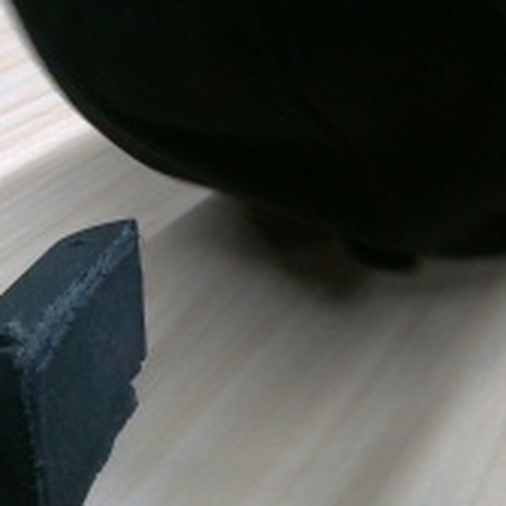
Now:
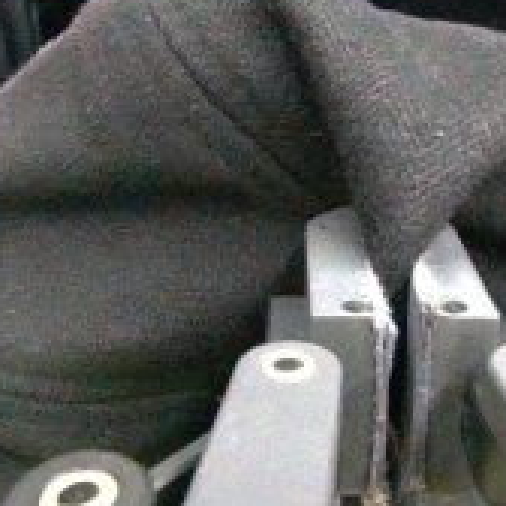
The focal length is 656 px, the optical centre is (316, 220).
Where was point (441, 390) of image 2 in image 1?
moved
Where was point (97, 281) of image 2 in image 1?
out of view
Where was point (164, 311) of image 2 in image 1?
out of view
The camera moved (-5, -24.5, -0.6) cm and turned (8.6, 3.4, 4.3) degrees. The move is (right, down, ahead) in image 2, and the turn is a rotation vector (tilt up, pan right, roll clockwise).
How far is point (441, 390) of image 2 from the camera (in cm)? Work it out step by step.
In image 1: it moved, so can't triangulate
Depth by eye ~ 8.2 cm
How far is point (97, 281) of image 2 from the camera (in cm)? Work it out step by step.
In image 1: out of view, so can't triangulate
Depth by eye ~ 11.5 cm
